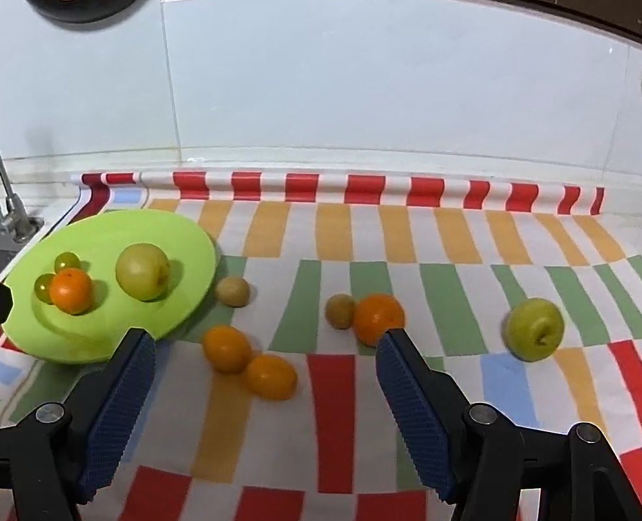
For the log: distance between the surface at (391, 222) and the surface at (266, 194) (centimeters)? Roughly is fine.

15

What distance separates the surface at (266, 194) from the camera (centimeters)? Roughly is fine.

47

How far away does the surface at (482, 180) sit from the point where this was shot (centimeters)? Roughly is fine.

46

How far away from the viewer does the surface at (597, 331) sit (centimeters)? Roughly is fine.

31

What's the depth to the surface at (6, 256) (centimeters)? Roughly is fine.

40

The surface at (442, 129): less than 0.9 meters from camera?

Yes

